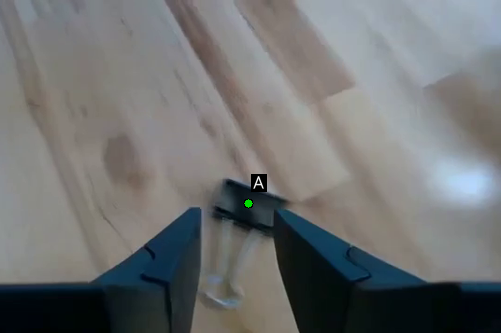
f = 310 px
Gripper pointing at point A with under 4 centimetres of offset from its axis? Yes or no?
yes

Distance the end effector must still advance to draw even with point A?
approximately 4.3 centimetres

